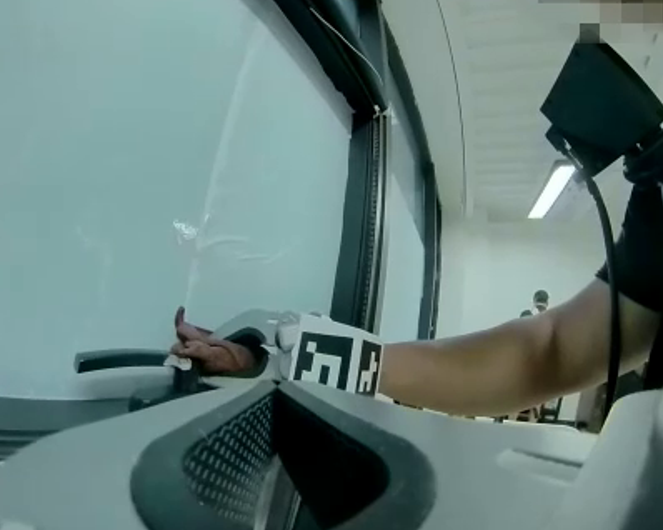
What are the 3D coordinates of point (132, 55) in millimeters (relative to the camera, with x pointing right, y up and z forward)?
(-211, 242, 176)

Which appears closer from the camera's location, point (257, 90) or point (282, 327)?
point (282, 327)

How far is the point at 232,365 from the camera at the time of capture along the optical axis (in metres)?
0.256

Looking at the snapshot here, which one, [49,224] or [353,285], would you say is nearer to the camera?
[49,224]

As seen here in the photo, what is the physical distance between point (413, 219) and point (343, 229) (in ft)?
4.045

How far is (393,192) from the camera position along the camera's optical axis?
119.1cm

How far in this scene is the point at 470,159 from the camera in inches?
92.32

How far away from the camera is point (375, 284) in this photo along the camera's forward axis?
620mm

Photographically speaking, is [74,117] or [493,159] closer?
[74,117]

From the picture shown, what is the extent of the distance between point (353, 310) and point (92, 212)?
1.747ft

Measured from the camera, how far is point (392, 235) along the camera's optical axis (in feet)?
3.786

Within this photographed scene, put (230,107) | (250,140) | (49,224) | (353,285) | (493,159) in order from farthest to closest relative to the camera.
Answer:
(493,159) → (353,285) → (250,140) → (230,107) → (49,224)

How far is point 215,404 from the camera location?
0.079 meters

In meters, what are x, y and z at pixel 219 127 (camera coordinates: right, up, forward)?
(-0.149, 0.194, 0.298)

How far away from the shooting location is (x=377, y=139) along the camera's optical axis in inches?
26.92

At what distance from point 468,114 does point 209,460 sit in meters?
2.428

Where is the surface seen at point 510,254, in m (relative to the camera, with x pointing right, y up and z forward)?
(2.542, 0.143, 3.333)

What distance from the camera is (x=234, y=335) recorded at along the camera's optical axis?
0.267 metres

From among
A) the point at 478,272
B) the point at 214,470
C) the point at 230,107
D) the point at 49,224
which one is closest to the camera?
the point at 214,470

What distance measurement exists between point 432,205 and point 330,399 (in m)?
2.484

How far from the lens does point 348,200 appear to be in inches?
25.96

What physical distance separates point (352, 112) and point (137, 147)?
0.676 metres

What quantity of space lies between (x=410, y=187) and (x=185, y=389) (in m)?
1.726
